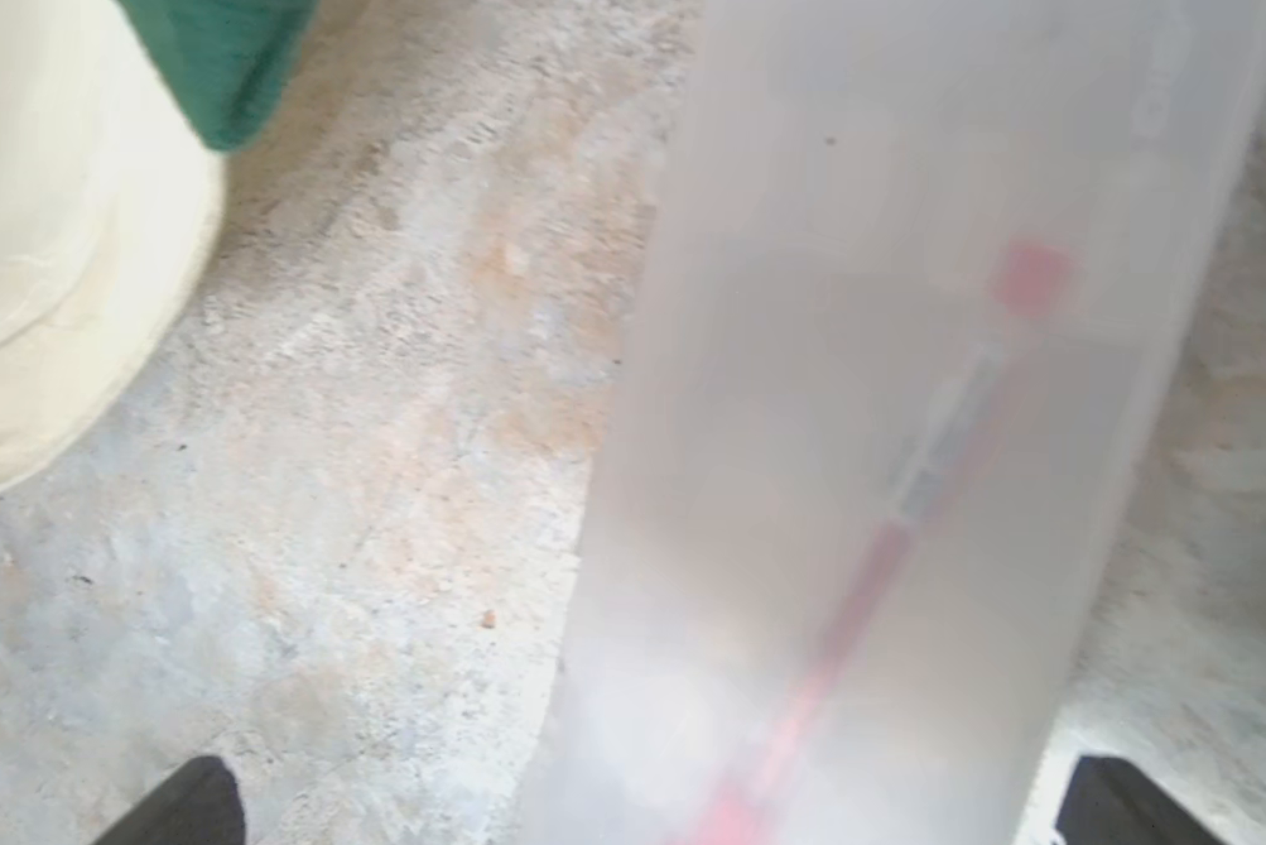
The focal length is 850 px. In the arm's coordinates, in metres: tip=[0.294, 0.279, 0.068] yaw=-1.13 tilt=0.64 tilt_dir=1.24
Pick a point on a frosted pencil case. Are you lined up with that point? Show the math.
Frosted pencil case: at (916, 346)
Where the gripper would land if lowered vertically: (806, 618)
Error right in the picture ≈ 0.017 m
Error up in the picture ≈ 0.043 m
Picture right, in the arm's axes = (cos(yaw), sin(yaw)) = (cos(-1.13), sin(-1.13)) = (0.427, -0.904)
Picture up, in the arm's axes = (-sin(yaw), cos(yaw)) = (0.904, 0.427)
Move = error right · picture right + error up · picture up = 0.017 · (0.427, -0.904) + 0.043 · (0.904, 0.427) = (0.046, 0.003) m
Target = tip + move = (0.294, 0.279) + (0.046, 0.003) = (0.340, 0.282) m
Length of the move = √(0.046² + 0.003²) = 0.046 m
Lined up (within 0.02 m)? 0.046 ≥ 0.02, so no
